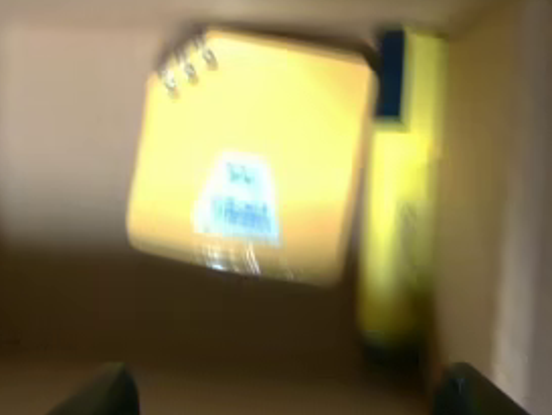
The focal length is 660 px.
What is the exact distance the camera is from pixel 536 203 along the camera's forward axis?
0.809 ft

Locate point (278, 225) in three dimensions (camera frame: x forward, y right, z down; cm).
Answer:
(23.2, 0.1, 0.6)

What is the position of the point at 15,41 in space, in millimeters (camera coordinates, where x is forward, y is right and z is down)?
(244, -98, -63)

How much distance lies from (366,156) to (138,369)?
12.0cm

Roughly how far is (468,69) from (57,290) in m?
0.172

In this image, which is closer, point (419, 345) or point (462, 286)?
point (462, 286)

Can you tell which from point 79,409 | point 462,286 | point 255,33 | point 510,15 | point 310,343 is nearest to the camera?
point 79,409

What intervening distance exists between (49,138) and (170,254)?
64mm

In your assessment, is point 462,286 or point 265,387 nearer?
point 462,286

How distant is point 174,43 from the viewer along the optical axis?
9.53 inches

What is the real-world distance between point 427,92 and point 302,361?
11.1 centimetres

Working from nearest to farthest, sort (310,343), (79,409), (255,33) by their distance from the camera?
1. (79,409)
2. (255,33)
3. (310,343)

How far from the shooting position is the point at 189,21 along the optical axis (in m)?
0.227

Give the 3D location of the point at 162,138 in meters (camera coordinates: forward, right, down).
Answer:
(0.232, -0.040, -0.025)

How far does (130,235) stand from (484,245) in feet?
0.439

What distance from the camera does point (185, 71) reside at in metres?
0.229

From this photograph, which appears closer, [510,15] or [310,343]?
[510,15]

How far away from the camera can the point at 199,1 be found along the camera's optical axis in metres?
0.188

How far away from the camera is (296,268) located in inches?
9.44

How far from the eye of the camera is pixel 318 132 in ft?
0.739

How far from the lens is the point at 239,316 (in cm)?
25.4

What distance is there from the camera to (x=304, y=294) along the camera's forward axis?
0.251m

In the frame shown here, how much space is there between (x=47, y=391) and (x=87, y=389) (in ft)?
0.538
